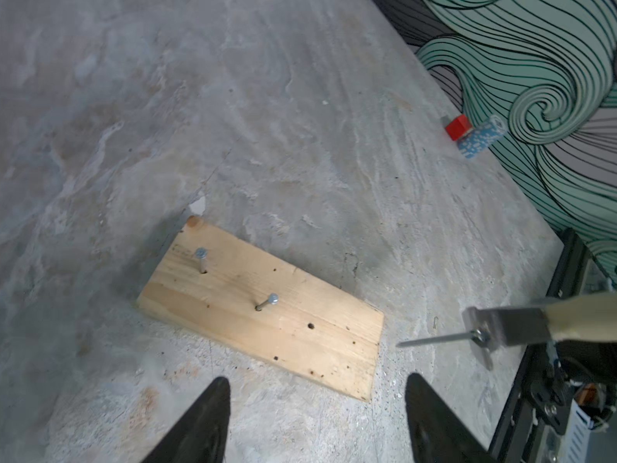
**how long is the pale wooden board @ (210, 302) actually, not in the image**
Approximately 20.1 centimetres.

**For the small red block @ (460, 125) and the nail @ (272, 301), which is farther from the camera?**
The small red block.

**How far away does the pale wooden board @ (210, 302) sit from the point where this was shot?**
Approximately 20.5 centimetres.

